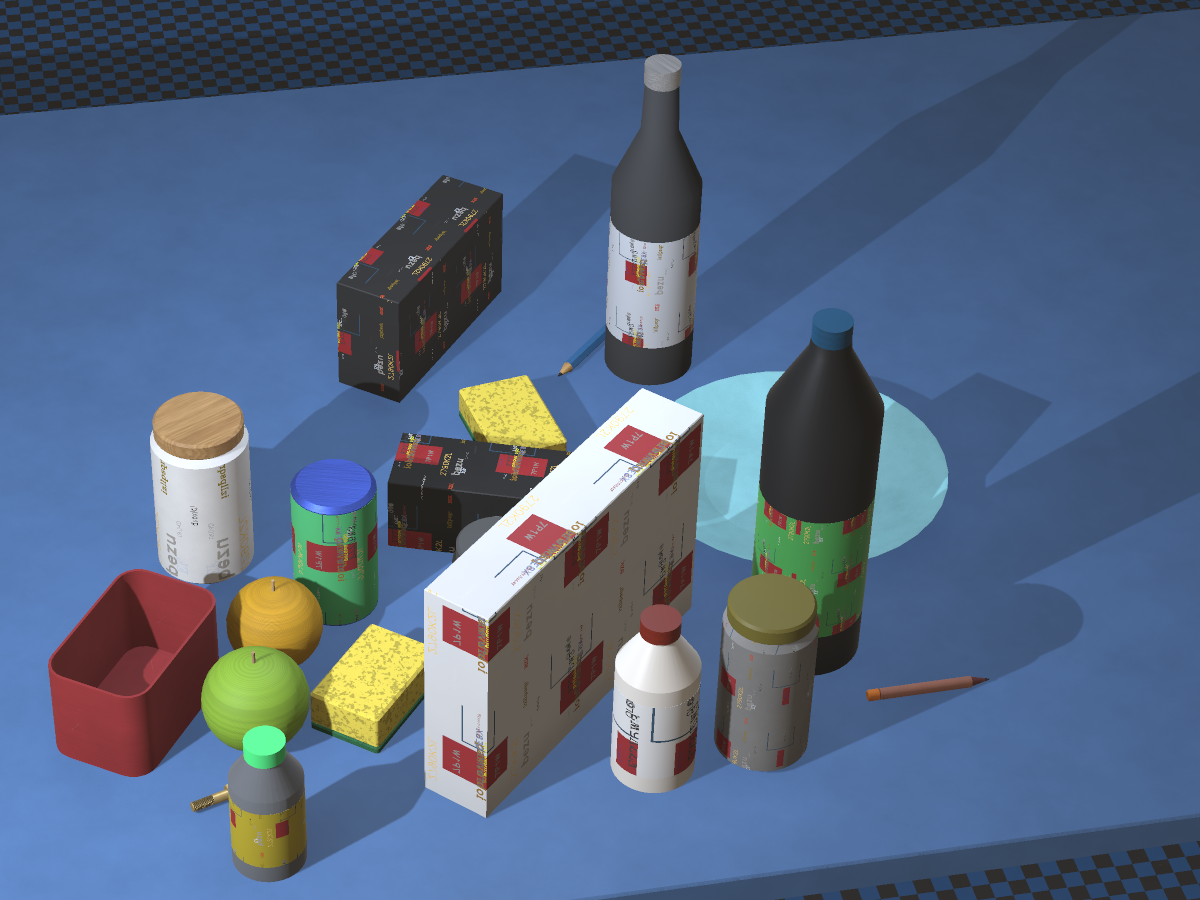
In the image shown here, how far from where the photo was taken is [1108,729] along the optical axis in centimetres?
244.1

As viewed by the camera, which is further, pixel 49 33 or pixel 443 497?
pixel 49 33

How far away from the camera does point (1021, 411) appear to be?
8.997ft

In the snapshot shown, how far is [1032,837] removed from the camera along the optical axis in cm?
235.1

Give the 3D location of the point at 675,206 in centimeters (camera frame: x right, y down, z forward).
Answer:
(6.2, -20.1, 264.0)

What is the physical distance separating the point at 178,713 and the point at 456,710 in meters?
0.23

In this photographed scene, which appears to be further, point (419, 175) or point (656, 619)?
point (419, 175)

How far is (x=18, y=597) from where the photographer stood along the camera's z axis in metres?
2.52

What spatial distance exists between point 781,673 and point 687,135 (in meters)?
0.87

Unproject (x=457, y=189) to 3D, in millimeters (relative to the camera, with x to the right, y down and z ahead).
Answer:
(-124, -227, 2788)

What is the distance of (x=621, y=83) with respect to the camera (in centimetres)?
312.5

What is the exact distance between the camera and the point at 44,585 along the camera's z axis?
2.53m

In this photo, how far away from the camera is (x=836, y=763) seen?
240.3cm

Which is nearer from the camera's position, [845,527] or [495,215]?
[845,527]

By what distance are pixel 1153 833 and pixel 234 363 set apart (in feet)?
2.94

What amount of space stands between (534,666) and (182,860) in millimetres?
289

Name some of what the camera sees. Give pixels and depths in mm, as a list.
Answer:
- bottle [267, 808]: 2244 mm
- sponge [509, 415]: 2669 mm

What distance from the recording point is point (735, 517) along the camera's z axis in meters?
2.62
